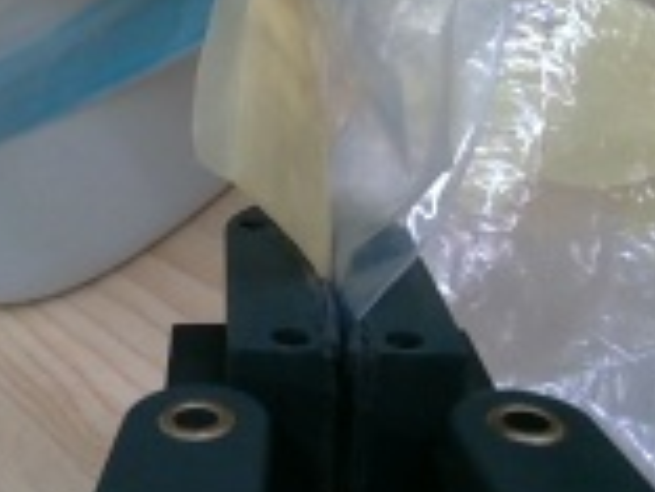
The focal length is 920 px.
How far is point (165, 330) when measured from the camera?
0.919 feet

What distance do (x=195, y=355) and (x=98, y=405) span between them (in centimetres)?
18.1

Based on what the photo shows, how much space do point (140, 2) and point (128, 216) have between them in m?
0.08

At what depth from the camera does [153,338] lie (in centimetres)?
27.8

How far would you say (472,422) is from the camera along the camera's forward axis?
0.249 ft

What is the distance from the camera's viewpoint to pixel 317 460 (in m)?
0.08

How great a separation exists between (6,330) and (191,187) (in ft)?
0.24

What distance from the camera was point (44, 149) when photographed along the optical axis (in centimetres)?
23.6

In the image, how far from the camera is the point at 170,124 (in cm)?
26.5

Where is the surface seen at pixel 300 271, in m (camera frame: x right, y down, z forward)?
(-0.003, 0.003, 0.096)

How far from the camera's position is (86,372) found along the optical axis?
268mm

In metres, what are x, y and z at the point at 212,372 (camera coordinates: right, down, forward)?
(-0.011, 0.012, 0.089)

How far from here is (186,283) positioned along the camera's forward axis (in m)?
0.29

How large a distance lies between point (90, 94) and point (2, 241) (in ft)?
0.18

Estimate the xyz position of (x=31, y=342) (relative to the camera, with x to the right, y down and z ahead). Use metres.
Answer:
(-0.092, 0.030, 0.275)

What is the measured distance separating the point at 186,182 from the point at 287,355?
0.22m

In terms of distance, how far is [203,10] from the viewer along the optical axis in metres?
0.23
